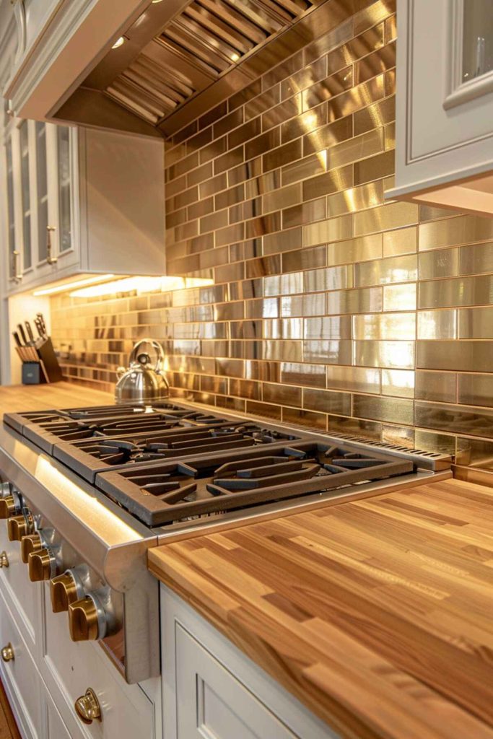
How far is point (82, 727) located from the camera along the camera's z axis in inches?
41.2

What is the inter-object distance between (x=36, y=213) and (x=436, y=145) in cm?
235

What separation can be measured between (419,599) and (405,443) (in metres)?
0.67

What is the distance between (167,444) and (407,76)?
0.85 metres

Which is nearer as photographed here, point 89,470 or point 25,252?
point 89,470

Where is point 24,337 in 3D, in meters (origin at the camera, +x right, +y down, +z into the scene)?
(-1.27, -0.18, 3.39)

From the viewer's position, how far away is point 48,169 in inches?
93.8

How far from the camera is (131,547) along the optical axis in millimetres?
732

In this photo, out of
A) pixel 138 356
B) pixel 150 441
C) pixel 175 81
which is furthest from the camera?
pixel 138 356

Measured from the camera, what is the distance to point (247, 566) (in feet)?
2.22

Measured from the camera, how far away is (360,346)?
1339mm

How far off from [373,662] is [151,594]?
0.36 meters

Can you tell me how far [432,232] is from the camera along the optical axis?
1.14 metres

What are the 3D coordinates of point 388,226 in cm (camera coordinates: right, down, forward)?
(30, -30, 124)

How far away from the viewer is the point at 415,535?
2.54 feet

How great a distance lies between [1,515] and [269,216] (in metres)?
1.02

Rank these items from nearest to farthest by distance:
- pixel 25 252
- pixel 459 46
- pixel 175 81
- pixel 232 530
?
pixel 459 46 < pixel 232 530 < pixel 175 81 < pixel 25 252

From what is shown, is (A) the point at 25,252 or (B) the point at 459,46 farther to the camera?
(A) the point at 25,252

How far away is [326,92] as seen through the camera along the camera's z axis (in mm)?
1387

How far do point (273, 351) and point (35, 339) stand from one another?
2.34 meters

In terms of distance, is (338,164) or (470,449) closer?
(470,449)

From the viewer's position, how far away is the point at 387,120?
122cm

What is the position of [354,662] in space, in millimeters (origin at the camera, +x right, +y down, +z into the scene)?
(88, 238, 480)
